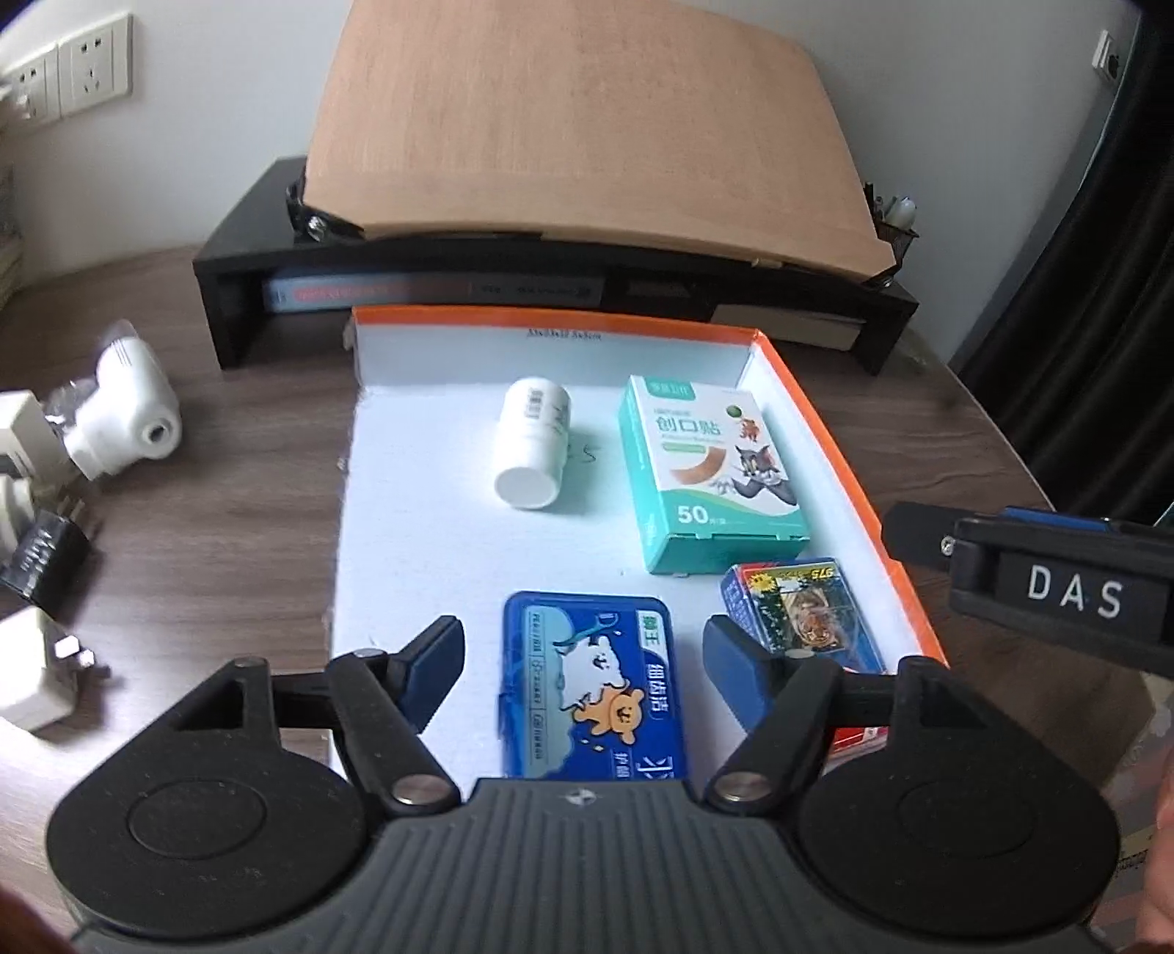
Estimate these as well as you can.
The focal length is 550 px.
How wide does the hand have to open to take the white pill bottle located at (532, 442)? Round it. Reply in plain English.
I'd put it at 3 cm.
what is distance between the white pill bottle located at (532, 442) and the blue case located at (588, 707)
Round it. Reply in plain English.
About 11 cm.
